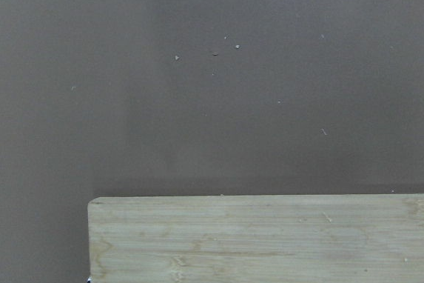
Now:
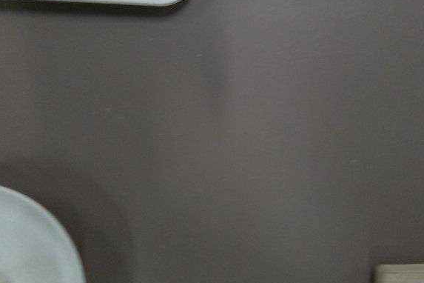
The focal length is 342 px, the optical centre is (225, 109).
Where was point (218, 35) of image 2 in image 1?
out of view
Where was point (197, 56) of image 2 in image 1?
out of view
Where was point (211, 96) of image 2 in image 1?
out of view
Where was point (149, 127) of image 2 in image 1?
out of view
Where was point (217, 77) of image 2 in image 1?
out of view
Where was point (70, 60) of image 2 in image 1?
out of view
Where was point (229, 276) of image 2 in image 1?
out of view
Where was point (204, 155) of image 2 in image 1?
out of view
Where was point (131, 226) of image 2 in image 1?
out of view
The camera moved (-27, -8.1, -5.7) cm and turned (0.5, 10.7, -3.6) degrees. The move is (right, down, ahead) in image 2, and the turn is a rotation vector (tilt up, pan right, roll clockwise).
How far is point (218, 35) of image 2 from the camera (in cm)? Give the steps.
In image 1: out of view, so can't triangulate
Estimated depth ≈ 32.4 cm
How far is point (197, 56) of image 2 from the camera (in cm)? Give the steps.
In image 1: out of view, so can't triangulate
Estimated depth ≈ 32.2 cm
